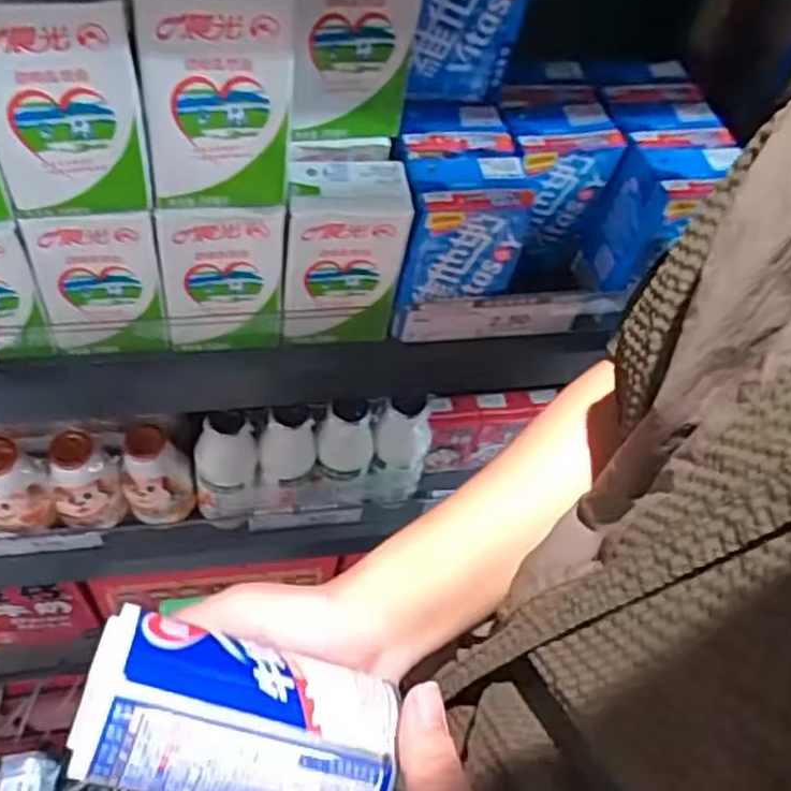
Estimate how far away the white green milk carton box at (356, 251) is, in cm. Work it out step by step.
Edges: (350, 160), (350, 340)
True size ≈ 10.2 cm
Size in the image = 340 - 160 = 180 px
Focal length ≈ 770 px
Depth = focal length × true size / size in the image = 770 × 10.2 / 180 = 43.6 cm
